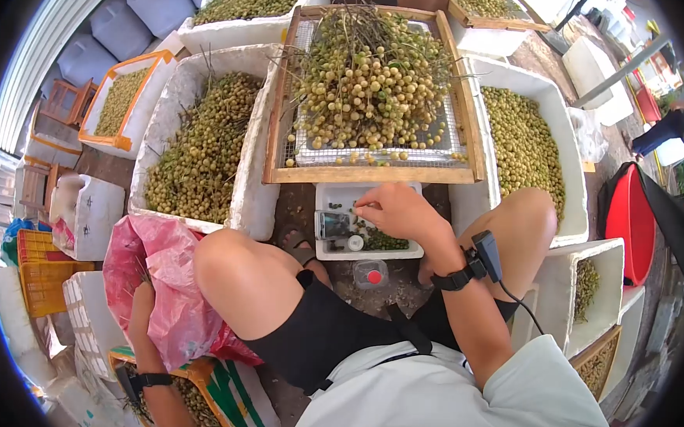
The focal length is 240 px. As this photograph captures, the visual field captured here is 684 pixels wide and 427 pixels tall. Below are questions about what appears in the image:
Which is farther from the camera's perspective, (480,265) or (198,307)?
(198,307)

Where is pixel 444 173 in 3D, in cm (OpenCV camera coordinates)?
(20.9, -8.2, 45.2)

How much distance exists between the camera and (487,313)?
262 mm

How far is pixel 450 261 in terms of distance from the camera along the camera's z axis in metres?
0.282

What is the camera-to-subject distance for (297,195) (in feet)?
2.620

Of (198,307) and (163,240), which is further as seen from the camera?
(163,240)

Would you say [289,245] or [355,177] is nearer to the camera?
[355,177]

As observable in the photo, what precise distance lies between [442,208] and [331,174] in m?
0.486

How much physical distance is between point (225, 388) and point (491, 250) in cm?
71.9

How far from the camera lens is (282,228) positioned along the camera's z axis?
0.772 metres

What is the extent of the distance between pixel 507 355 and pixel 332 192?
67.1 cm

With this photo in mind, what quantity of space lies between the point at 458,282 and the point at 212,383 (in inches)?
24.99

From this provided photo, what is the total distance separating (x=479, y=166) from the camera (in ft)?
1.464

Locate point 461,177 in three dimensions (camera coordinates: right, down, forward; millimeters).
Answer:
(248, -73, 450)

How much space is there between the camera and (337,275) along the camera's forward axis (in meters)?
0.764

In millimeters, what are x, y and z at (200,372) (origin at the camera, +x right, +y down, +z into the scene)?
(-368, 416, 436)

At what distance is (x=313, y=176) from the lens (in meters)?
0.456

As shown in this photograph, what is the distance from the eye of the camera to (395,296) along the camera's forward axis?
751 millimetres

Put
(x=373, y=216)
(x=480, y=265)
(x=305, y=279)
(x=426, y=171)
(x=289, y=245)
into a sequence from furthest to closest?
(x=289, y=245) > (x=426, y=171) > (x=305, y=279) > (x=373, y=216) > (x=480, y=265)

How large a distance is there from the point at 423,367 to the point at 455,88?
1.990 feet

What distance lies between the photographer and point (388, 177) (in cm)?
45.6

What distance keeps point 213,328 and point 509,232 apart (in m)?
0.602

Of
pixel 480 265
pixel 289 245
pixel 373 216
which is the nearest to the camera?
pixel 480 265
